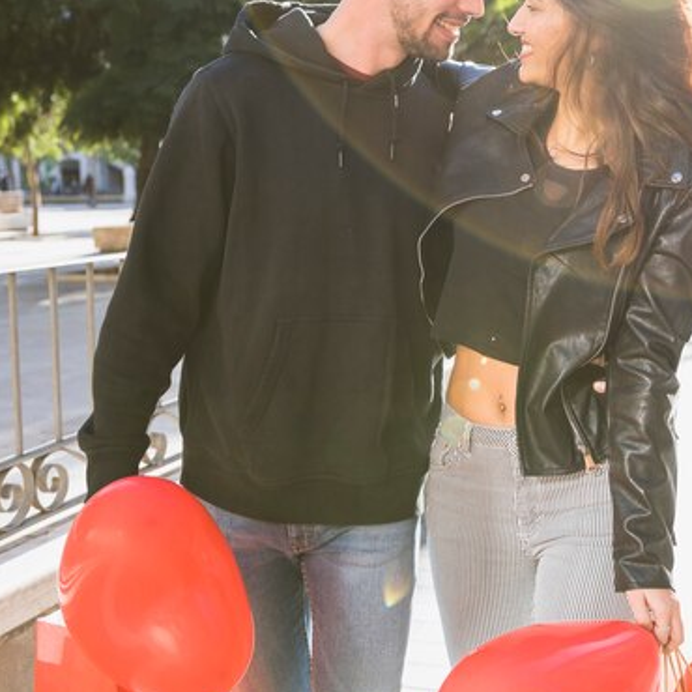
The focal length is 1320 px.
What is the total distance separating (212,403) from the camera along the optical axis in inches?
96.4

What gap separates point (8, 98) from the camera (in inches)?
801

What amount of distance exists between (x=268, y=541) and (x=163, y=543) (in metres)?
0.37

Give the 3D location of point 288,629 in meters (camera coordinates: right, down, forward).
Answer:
(-0.11, 0.55, 2.58)

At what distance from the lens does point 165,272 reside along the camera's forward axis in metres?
2.37

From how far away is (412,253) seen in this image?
94.8 inches

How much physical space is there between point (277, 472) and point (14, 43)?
700 inches

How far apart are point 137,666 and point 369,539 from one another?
0.52m

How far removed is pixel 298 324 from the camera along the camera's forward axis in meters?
2.34

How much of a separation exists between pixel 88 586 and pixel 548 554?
786 millimetres

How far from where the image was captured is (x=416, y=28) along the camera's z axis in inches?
94.2

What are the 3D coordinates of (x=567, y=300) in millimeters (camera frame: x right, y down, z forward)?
(371, -77, 2196)

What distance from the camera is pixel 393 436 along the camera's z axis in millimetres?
2455

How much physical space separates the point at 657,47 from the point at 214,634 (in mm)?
1221

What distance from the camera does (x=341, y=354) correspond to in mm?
2377

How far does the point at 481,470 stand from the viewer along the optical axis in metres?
2.38

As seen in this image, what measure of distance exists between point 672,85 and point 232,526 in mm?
1117

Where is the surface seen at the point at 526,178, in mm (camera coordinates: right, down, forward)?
(316, -293, 2288)
